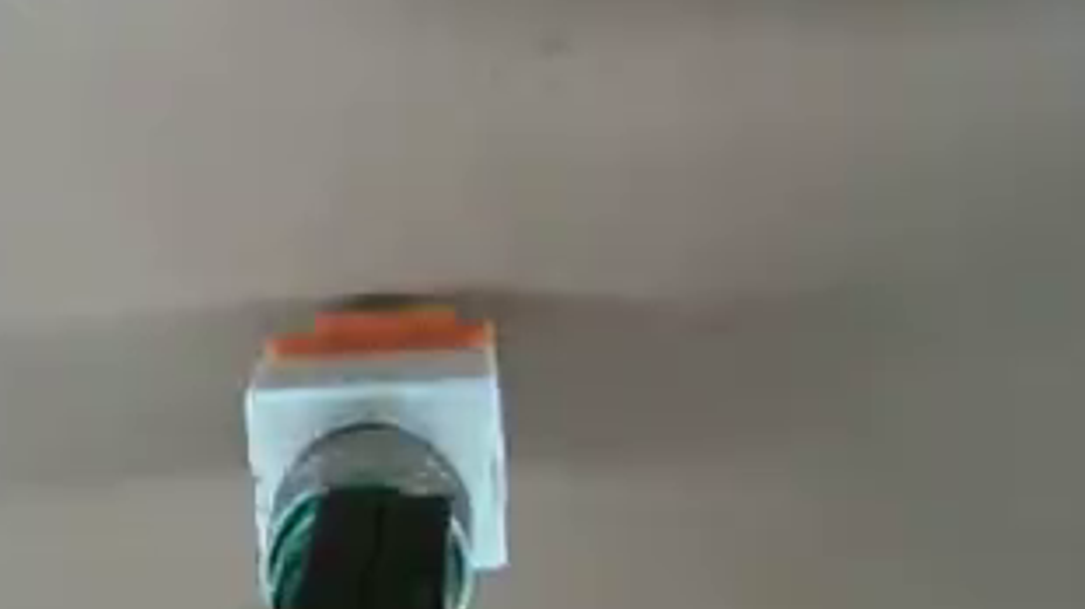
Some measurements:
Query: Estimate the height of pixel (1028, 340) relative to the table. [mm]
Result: It's 0 mm up.
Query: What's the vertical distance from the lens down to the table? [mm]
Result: The camera is at 226 mm.
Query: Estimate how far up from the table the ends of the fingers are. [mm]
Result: I'd estimate 82 mm.
